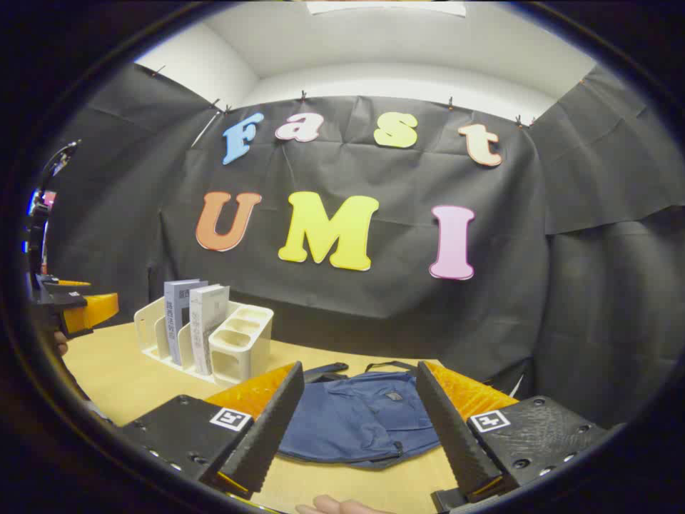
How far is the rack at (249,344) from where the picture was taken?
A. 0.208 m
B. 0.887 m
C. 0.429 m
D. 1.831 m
C.
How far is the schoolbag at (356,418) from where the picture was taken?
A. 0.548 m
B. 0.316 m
B.
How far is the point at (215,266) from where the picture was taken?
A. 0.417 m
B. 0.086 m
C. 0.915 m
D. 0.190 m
C.
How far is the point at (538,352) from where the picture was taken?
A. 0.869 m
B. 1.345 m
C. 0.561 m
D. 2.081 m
C.
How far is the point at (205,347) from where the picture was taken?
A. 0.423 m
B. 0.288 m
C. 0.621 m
A.
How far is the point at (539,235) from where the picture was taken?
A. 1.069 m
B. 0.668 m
B.
